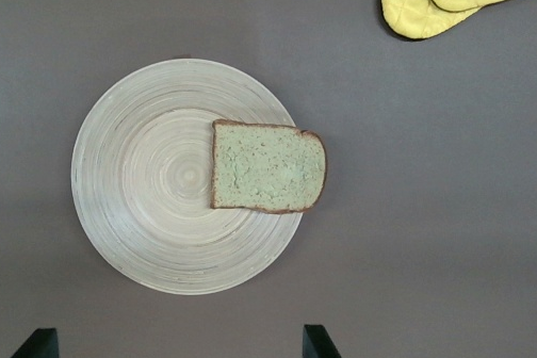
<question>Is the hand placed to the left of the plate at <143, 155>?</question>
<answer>no</answer>
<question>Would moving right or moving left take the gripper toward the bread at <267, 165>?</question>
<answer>right</answer>
